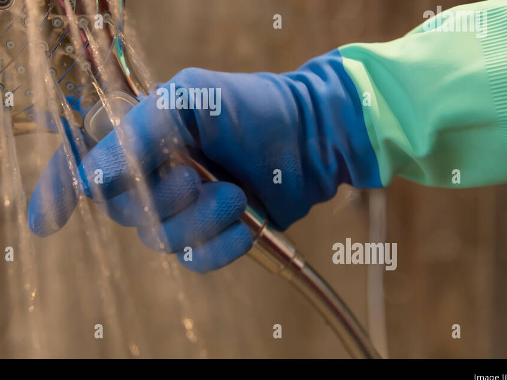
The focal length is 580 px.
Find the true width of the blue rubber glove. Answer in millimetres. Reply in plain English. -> It's about 99 mm across.
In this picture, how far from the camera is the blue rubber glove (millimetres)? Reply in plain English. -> That's 307 mm.
